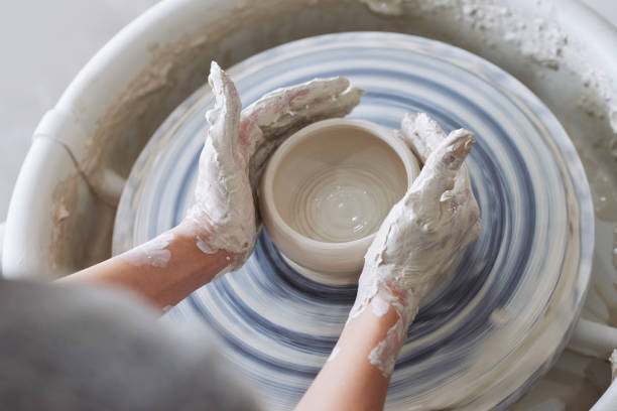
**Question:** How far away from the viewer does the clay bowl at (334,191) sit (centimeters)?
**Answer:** Its depth is about 58.3 cm.

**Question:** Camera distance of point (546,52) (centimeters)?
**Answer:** The camera is 63.2 cm from point (546,52).

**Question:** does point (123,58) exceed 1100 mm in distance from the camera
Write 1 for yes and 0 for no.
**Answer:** 0

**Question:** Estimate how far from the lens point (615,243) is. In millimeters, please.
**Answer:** The camera is 600 mm from point (615,243).

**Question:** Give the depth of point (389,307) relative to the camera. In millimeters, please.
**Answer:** Approximately 490 mm.

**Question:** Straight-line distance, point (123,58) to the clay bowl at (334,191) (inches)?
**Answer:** Best guess: 7.7 in.

